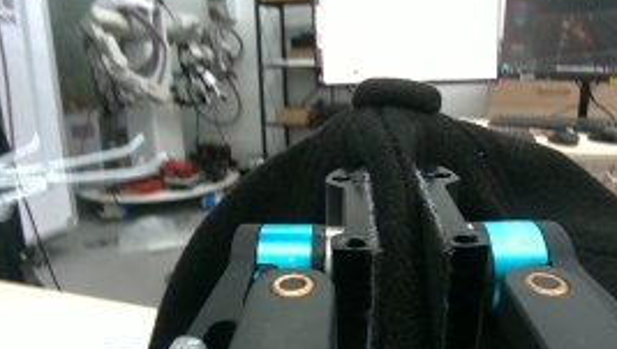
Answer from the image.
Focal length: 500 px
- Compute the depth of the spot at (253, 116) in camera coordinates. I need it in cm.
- Somewhere near 342.3 cm.
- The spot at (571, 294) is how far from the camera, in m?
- That's 0.065 m.
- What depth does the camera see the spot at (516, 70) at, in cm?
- 164.8 cm from the camera.
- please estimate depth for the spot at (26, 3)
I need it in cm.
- Close to 217.8 cm.
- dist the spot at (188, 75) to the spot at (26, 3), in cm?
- Approximately 101.1 cm.
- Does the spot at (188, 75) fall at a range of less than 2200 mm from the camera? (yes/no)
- No.
